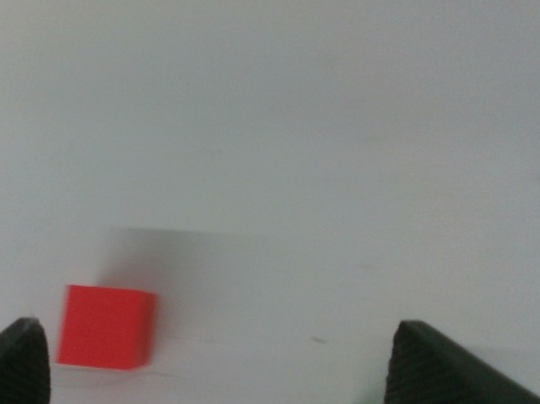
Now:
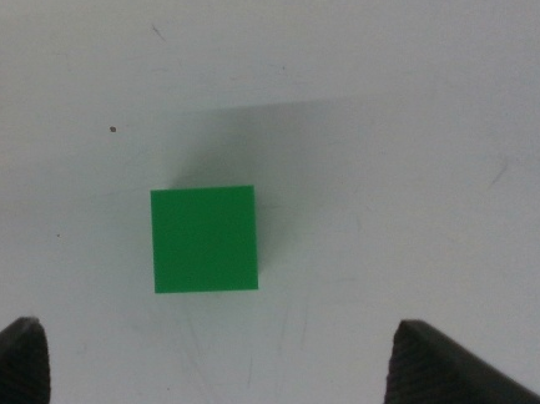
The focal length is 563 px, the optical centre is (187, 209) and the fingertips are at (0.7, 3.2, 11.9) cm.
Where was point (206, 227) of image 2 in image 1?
out of view
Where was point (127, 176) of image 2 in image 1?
[327, 382]
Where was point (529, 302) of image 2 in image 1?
out of view
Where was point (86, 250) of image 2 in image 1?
out of view
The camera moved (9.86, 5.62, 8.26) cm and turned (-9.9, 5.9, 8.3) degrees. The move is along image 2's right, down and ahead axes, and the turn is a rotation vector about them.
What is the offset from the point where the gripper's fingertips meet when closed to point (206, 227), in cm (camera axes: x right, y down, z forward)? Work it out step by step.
In image 1: out of view, so can't triangulate
Estimated depth ≈ 26.5 cm
Right of the camera = (x − centre x) × depth ÷ focal length = (206 − 187) × 26.5 ÷ 563 = 0.9 cm
Down from the camera = (y − centre y) × depth ÷ focal length = (227 − 209) × 26.5 ÷ 563 = 0.8 cm
Offset = (right, down, depth) − fingertips = (0.9, 0.8, 26.5) − (0.7, 3.2, 11.9) = (0.2, -2.4, 14.6) cm
Between the fingers? no
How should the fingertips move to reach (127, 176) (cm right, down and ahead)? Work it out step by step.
In image 1: (327, 382)
Lens distortion: small
Without the rotation = (327, 382) rotated by (9.9, -5.9, -8.3) degrees = (278, 261)
Shift in x = 278 − 127 = 151 px
Pixels from centre = 278 − 187 = 91 px
Depth = (focal length × move right − pixels from centre × move ahead) ÷ shift = (563 × 9.86 − 91 × 8.26) ÷ 151 = (5551.18 − 751.66) ÷ 151 = 4799.52 ÷ 151 = 31.8 cm
Right of the camera = (x − centre x) × depth ÷ focal length = (127 − 187) × 31.8 ÷ 563 = -3.4 cm
Down from the camera = (y − centre y) × depth ÷ focal length = (176 − 209) × 31.8 ÷ 563 = -1.9 cm
Offset = (right, down, depth) − fingertips = (-3.4, -1.9, 31.8) − (0.7, 3.2, 11.9) = (-4.1, -5.1, 19.9) cm
Between the fingers? no
